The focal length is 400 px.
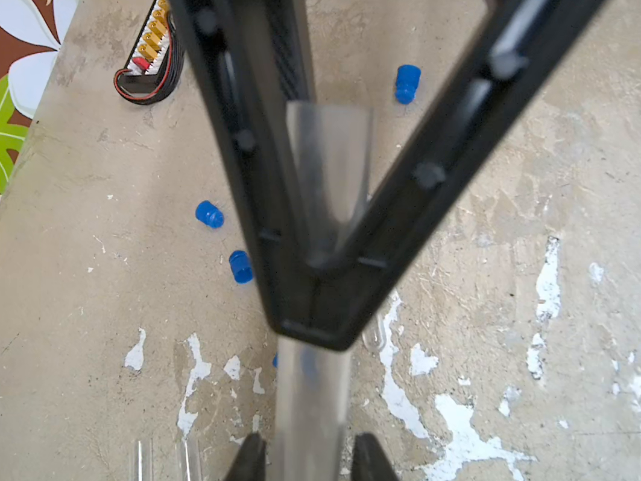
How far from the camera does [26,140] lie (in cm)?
52.7

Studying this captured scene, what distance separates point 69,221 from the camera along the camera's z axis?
42.4cm

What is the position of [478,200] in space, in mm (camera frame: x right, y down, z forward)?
(93, -23, 243)

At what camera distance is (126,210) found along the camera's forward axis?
15.25 inches

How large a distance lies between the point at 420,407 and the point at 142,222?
28.3cm

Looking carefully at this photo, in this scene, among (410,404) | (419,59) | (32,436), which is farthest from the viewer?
(32,436)

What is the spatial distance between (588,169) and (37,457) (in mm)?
450

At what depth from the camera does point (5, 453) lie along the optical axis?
1.171 ft

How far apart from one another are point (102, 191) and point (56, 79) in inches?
9.85

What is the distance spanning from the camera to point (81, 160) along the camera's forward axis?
0.45m

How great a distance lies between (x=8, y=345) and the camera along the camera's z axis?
0.41 m

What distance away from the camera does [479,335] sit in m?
0.22

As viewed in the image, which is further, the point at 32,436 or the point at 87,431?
the point at 32,436

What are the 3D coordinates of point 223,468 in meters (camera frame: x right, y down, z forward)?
(-0.063, 0.136, 0.263)

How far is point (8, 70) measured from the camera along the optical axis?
20.95 inches

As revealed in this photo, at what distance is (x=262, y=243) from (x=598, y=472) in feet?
0.67

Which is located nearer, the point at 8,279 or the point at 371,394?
the point at 371,394

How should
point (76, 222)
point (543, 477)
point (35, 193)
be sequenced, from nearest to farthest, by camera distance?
point (543, 477) < point (76, 222) < point (35, 193)

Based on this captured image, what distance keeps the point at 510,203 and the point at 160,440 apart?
0.904ft

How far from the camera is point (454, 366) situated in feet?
0.73

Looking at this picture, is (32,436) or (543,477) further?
(32,436)

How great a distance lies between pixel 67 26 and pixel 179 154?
409 millimetres

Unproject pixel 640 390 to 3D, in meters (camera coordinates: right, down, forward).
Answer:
(0.142, 0.062, 0.187)
